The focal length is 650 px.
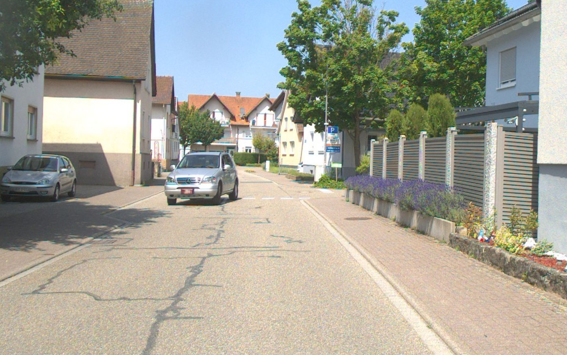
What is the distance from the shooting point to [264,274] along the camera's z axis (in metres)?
9.03

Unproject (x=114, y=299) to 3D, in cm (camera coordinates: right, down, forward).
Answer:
(-189, 130, 751)

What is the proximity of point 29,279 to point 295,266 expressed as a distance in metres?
3.64

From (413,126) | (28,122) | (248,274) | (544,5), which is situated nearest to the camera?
(248,274)

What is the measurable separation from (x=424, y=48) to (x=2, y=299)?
111ft

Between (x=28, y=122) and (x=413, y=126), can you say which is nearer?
(x=413, y=126)

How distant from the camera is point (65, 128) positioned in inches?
1344

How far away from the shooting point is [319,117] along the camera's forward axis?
37547mm

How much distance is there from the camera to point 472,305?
6921 millimetres

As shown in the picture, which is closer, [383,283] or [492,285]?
[492,285]

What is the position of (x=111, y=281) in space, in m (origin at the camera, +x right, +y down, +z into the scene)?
(-2.21, 1.28, 8.63)

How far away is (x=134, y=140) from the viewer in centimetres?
3455

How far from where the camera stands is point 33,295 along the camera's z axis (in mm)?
7955

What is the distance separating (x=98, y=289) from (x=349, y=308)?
10.4 feet

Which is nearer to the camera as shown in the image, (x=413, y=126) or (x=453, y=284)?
(x=453, y=284)

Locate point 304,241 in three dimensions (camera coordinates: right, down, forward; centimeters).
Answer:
(41, 119, 1297)

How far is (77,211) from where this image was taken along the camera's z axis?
62.5 ft

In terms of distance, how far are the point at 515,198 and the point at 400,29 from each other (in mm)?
26568

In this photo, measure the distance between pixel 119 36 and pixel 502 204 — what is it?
95.4 ft

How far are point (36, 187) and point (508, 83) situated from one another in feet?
53.7

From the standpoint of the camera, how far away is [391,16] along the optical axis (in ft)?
117

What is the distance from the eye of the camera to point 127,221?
1682cm

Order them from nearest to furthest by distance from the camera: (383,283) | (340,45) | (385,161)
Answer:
(383,283) → (385,161) → (340,45)
